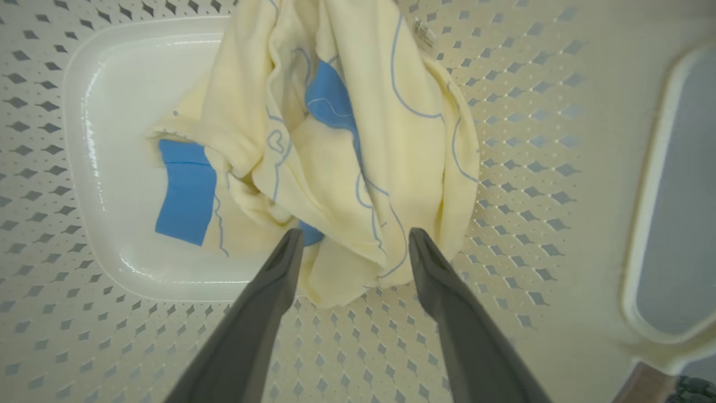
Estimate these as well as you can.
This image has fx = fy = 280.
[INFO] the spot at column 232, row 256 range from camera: 8 in
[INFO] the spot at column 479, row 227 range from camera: 6 in
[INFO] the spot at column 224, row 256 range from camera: 8 in
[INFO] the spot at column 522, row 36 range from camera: 4 in
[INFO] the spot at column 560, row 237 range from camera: 5 in
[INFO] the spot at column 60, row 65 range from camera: 6 in
